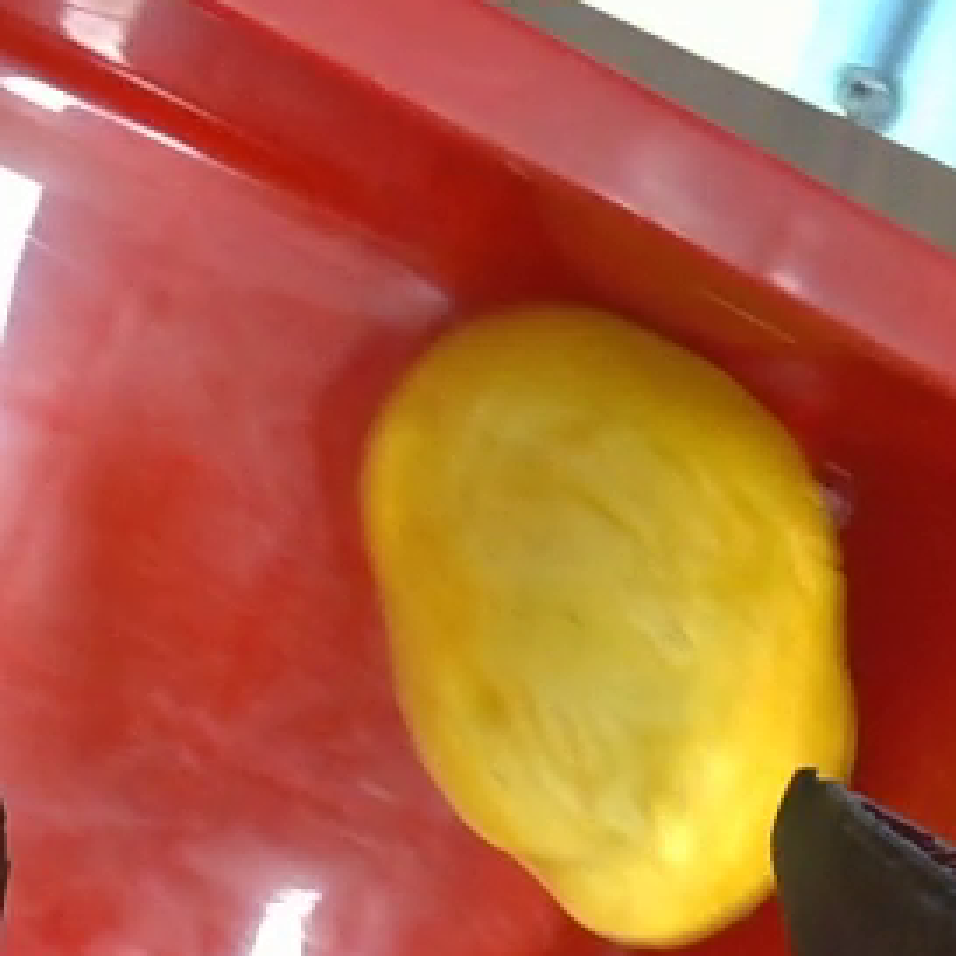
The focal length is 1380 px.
Measured across, the yellow lemon comes to 0.06 meters.
The actual length of the yellow lemon is close to 0.09 meters.
